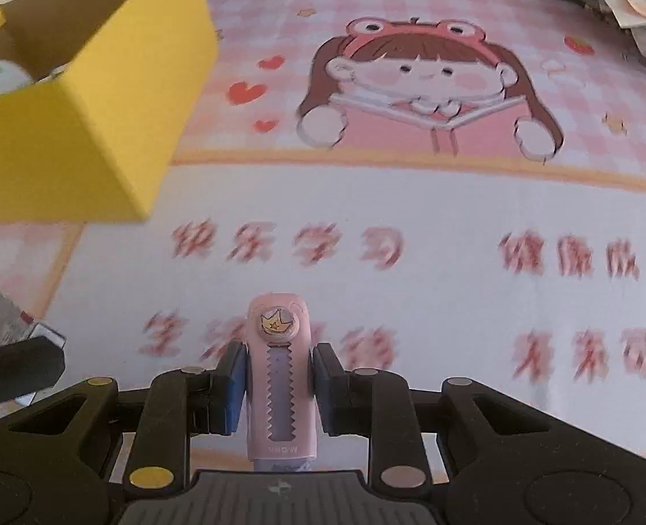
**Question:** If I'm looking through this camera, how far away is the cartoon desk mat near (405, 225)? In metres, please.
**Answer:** 0.248 metres

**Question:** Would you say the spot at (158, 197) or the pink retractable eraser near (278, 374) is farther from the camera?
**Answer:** the spot at (158, 197)

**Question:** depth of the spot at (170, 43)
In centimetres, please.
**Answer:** 26.9 centimetres

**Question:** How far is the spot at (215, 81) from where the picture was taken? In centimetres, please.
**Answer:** 34.4 centimetres

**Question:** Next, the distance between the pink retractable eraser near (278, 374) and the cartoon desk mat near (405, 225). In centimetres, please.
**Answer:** 14.2 centimetres

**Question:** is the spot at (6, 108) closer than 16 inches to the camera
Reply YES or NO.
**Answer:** YES

